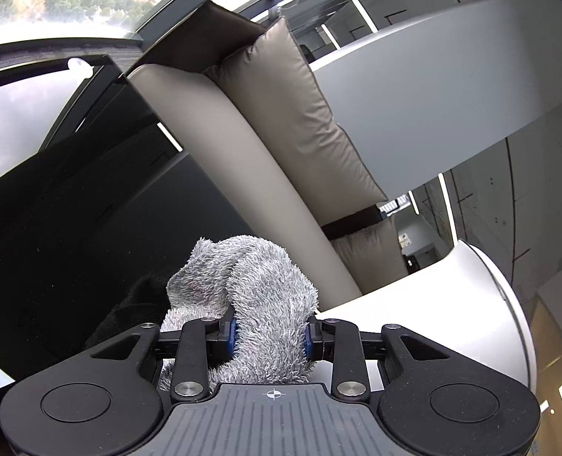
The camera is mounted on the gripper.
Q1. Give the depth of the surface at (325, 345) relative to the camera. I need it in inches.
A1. 4.0 in

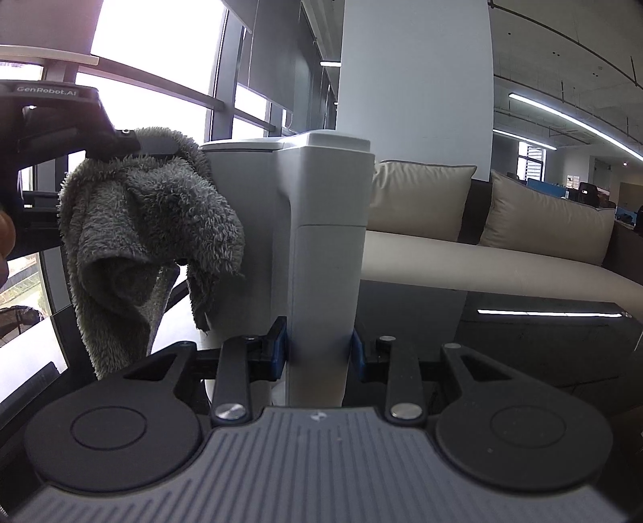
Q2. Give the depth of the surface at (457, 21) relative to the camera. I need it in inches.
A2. 51.6 in

